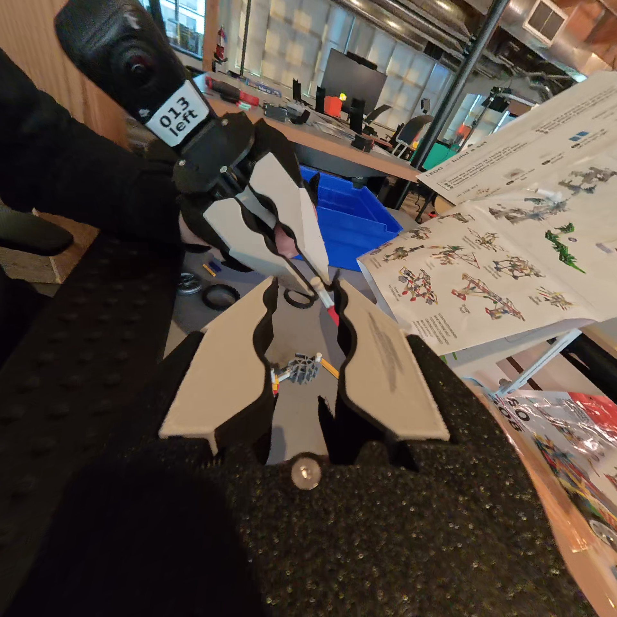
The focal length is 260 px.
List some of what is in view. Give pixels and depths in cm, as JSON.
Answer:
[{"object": "grey tabletop", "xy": [300, 334], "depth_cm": 32.3}]

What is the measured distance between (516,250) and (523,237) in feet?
0.09

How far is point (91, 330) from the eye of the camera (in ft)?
0.72

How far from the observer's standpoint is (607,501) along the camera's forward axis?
270mm

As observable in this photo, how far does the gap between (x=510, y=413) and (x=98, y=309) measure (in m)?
0.47

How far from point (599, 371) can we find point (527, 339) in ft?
4.54

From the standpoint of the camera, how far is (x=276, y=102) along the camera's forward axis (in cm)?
109.4

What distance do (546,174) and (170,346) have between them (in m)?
0.47

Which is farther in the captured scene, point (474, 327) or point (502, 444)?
point (474, 327)

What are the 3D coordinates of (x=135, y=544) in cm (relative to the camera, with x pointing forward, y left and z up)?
(4.2, 2.8, -3.8)

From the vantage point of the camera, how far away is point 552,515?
222 millimetres

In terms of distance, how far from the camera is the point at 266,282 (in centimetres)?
12.1

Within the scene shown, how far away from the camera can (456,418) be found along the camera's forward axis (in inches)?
2.61

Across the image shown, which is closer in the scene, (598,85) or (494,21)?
(598,85)

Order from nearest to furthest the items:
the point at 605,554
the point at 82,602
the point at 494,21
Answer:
the point at 82,602, the point at 605,554, the point at 494,21

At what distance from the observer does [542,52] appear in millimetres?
4050

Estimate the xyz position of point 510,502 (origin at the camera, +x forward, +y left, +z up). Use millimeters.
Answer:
(51, -40, -38)

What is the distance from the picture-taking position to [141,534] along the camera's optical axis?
1.70 inches
